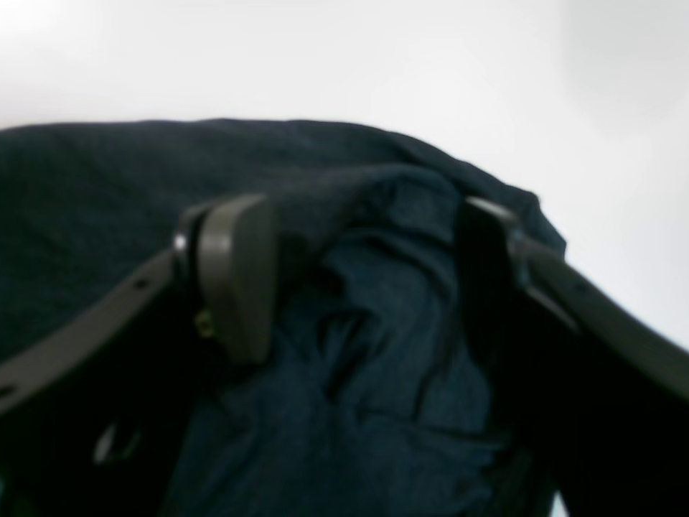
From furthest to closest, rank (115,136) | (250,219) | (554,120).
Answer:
1. (554,120)
2. (115,136)
3. (250,219)

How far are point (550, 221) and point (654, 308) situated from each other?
0.069 m

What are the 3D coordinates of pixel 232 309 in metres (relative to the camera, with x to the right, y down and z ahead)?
(-0.022, 0.010, 0.080)

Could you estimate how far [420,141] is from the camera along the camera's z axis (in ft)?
0.441

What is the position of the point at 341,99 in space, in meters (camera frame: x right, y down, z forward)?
(-0.001, -0.061, 0.150)

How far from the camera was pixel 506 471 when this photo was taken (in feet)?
0.438

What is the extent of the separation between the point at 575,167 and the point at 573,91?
0.112 ft

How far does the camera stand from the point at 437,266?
134 millimetres

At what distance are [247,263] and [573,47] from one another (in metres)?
0.178

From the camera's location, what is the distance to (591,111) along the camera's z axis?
171 millimetres

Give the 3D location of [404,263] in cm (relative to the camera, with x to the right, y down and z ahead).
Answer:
(2.1, 0.2, 13.4)

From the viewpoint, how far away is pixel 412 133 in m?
0.155

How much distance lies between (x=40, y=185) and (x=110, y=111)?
38 millimetres

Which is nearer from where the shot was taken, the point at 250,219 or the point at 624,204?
the point at 250,219

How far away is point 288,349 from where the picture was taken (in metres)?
0.123

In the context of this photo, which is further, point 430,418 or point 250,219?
point 430,418

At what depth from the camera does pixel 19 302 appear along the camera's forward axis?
11.0 cm

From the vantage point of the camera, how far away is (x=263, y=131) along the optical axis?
12.5 cm

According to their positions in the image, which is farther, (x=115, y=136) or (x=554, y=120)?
(x=554, y=120)

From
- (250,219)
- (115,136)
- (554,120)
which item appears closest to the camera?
(250,219)

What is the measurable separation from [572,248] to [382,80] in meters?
0.109

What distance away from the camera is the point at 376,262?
5.19 inches
